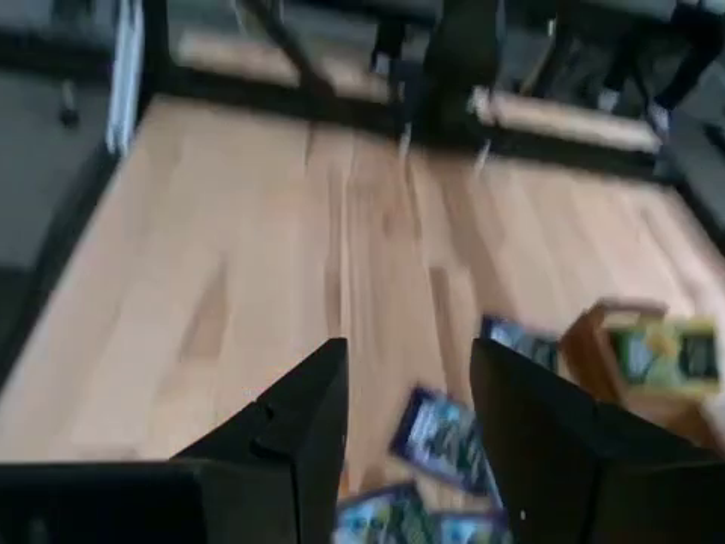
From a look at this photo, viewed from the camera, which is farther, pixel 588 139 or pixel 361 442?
pixel 588 139

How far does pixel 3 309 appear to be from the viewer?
36.4 cm

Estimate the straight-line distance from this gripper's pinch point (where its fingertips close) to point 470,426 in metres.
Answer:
0.295

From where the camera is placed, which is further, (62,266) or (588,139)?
(588,139)

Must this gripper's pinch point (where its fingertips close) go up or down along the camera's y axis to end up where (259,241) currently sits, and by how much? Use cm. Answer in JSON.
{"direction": "up", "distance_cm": 4.9}

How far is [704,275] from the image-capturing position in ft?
1.900

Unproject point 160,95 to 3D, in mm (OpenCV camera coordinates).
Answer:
(-245, -214, 597)

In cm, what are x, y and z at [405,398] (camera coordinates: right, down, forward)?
(3.4, 10.0, 38.6)

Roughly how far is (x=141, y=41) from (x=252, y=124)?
5.71 inches

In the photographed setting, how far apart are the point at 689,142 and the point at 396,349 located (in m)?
3.461

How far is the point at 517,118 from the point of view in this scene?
2.438ft

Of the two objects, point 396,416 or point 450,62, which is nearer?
point 396,416

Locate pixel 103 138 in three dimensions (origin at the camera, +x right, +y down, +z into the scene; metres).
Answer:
(-0.277, -0.143, 0.525)

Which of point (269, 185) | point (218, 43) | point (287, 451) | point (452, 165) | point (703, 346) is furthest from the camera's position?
point (218, 43)

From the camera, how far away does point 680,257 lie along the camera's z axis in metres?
0.597

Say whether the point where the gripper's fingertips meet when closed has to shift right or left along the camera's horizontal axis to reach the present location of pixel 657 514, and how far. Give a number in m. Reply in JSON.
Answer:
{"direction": "right", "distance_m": 0.016}

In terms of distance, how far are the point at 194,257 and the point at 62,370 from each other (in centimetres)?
13.9

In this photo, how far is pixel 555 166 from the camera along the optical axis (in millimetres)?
684

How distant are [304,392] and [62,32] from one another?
743 millimetres

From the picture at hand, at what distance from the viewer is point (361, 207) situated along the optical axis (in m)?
0.537

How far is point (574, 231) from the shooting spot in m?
0.587

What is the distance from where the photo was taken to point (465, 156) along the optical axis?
65.6cm

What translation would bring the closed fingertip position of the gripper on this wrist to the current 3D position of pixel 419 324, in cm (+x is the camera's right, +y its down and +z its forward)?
(3.9, 2.8, 33.1)

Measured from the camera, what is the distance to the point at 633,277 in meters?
0.550

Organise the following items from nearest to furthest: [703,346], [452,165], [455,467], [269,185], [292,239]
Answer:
[455,467]
[703,346]
[292,239]
[269,185]
[452,165]

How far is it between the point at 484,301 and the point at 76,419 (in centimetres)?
35.1

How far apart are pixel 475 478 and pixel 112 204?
0.399 meters
